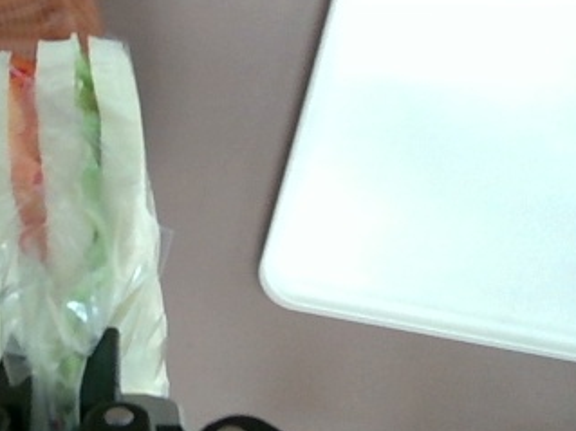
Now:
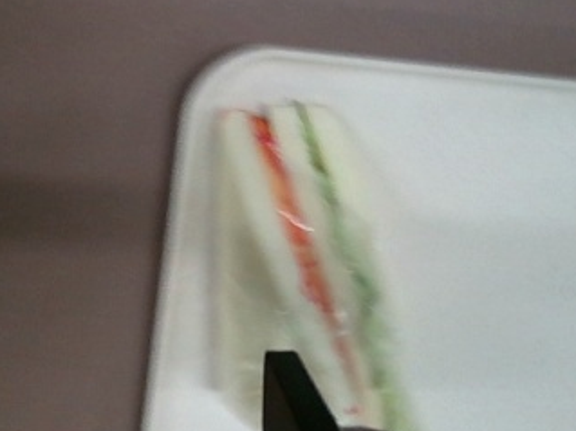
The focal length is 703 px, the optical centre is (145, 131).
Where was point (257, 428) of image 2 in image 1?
[353, 224]
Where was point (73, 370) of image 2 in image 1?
[230, 169]
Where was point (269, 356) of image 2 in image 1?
on the gripper
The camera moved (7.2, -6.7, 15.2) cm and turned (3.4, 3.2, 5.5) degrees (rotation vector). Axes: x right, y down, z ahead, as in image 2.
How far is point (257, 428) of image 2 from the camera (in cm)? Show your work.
In image 1: (353, 224)
Lens distortion: small
With the camera's turn undone = (353, 224) rotated by (-3.4, -3.2, -5.5) degrees = (322, 247)
Disparity in y = 247 - 428 = -181 px
Pixels from centre = 247 - 131 = 116 px
Depth = (focal length * move down - pixels from centre * move ahead) / disparity = (703 * (-6.7) - 116 * 15.2) / (-181) = (-4710.1 - 1763.2) / (-181) = -6473.3 / (-181) = 35.8 cm
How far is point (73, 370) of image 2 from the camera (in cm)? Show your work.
In image 1: (230, 169)
Lens distortion: small
With the camera's turn undone = (230, 169) rotated by (-3.4, -3.2, -5.5) degrees = (196, 204)
Disparity in y = 204 - 370 = -166 px
Pixels from centre = 204 - 131 = 73 px
Depth = (focal length * move down - pixels from centre * move ahead) / disparity = (703 * (-6.7) - 73 * 15.2) / (-166) = (-4710.1 - 1109.6) / (-166) = -5819.7 / (-166) = 35.1 cm
